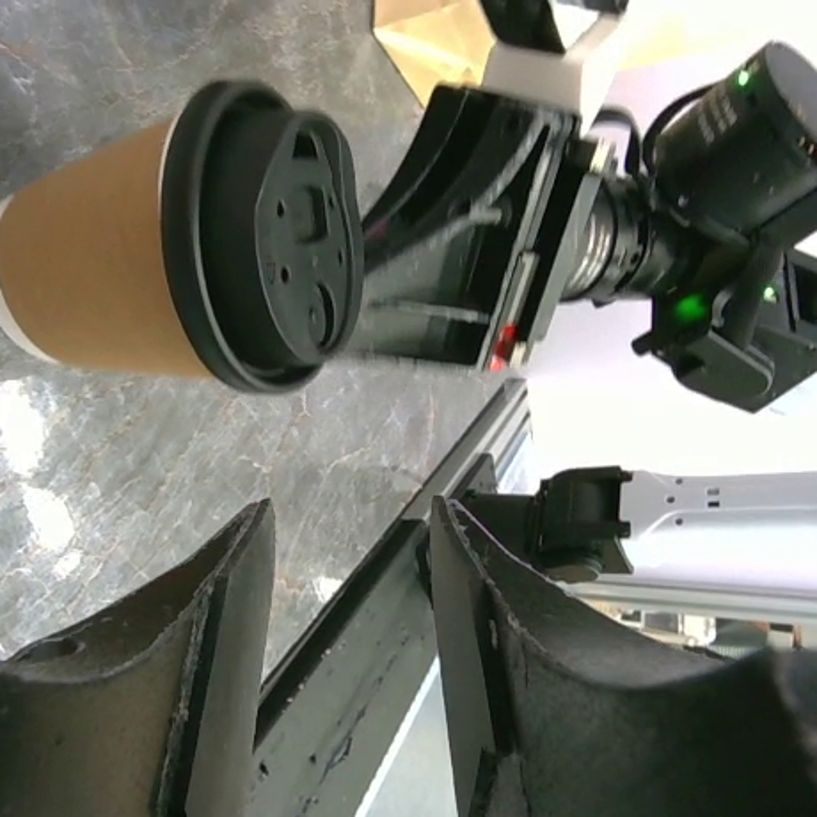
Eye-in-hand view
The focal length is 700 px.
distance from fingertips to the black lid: 70 millimeters
